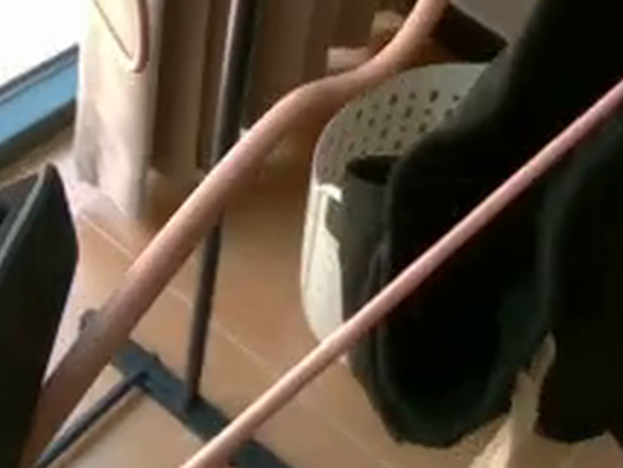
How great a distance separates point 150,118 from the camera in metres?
1.373

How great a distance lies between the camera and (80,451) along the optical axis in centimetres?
125.1

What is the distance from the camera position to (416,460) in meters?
1.320

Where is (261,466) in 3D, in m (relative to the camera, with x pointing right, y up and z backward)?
(-0.067, -0.310, -1.270)

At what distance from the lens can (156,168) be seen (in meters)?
1.508

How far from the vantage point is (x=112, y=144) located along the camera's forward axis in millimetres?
1444

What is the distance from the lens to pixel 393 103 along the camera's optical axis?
1.410 m

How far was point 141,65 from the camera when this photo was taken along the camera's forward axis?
127.8cm

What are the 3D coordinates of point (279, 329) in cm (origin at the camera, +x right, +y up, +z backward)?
(-4.9, -14.2, -143.3)

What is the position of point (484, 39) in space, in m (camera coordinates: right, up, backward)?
(0.333, 0.379, -1.831)

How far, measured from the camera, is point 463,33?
185.3 cm

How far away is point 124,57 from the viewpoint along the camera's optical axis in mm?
1305
